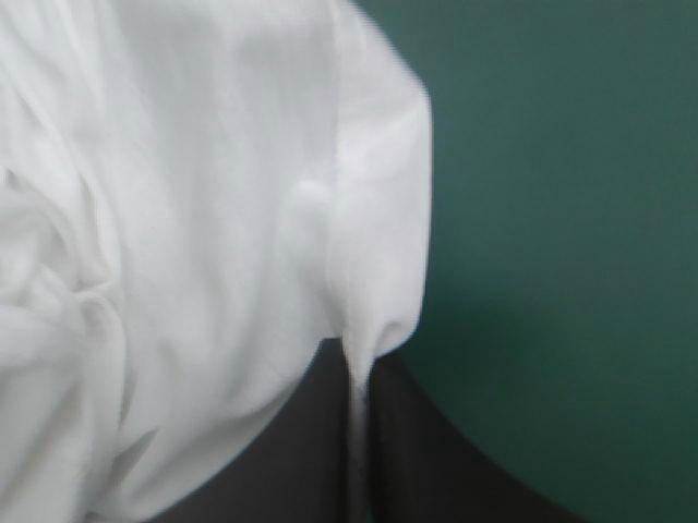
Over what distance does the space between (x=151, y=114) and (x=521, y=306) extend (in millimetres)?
119

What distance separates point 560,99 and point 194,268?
0.372 feet

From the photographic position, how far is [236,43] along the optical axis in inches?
5.71

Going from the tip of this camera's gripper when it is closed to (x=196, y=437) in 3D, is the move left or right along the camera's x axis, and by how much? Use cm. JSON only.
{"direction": "left", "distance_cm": 4.2}

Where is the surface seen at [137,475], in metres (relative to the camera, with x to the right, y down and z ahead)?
(-0.057, 0.065, 0.147)

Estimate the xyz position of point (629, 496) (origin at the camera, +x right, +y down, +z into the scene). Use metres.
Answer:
(0.085, 0.079, 0.164)

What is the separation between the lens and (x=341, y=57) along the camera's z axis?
0.150m

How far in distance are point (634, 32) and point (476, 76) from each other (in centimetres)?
4.5

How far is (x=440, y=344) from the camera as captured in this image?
0.164 metres

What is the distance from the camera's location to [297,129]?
14.9 centimetres

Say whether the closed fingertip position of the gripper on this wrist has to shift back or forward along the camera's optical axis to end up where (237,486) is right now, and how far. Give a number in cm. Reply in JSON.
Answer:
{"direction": "back", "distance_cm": 5.6}

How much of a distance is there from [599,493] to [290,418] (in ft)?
0.416

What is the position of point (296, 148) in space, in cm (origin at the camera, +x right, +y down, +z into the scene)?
(-1.4, -2.4, 14.9)

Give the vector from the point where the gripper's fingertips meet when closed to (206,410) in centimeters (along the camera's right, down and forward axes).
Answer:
(-3.9, 1.5, 2.3)

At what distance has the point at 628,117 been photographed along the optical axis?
0.155m

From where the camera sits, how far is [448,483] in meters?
0.067

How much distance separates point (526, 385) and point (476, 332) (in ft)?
0.072

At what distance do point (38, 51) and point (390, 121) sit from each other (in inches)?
3.73

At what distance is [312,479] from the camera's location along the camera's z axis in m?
0.068

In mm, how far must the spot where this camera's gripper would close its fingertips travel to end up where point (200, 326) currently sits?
49

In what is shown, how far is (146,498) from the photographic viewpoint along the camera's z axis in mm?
148

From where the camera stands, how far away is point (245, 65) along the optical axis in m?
0.146
